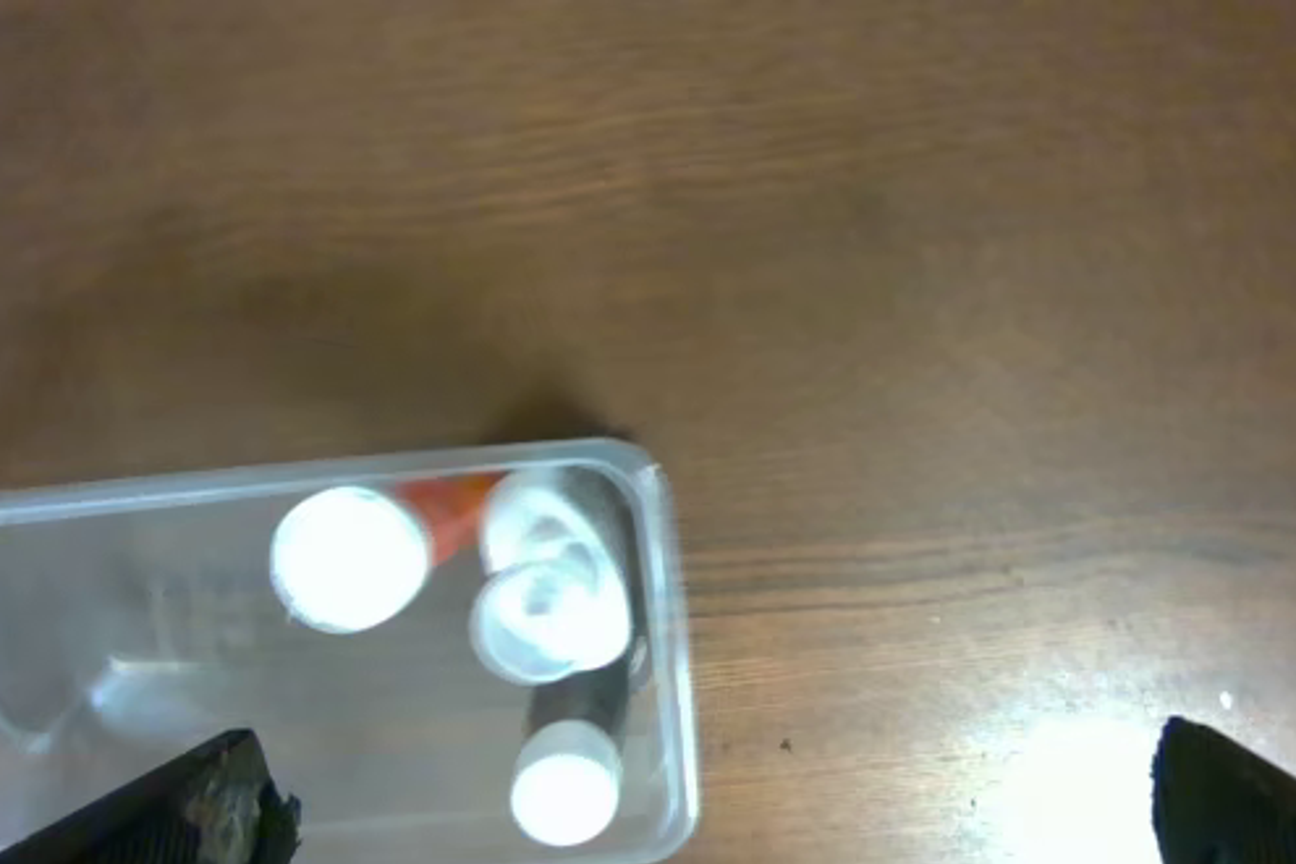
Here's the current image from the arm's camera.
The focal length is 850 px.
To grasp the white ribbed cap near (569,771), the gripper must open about 3.0 cm.
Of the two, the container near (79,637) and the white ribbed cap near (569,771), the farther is the container.
